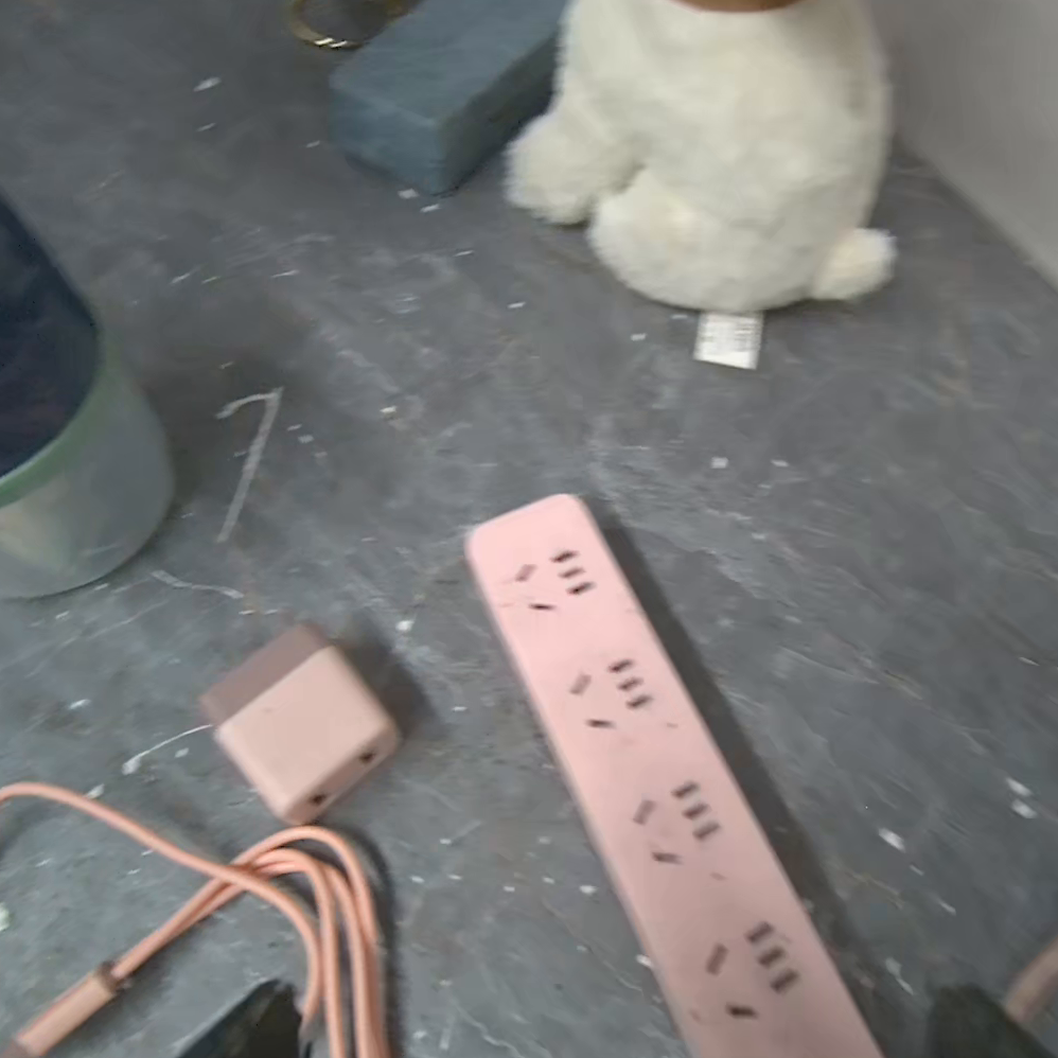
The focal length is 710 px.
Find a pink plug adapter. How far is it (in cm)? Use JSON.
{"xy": [302, 727], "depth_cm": 21.6}
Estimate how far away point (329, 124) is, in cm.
36.3
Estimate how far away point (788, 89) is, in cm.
24.8
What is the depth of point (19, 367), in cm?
18.3
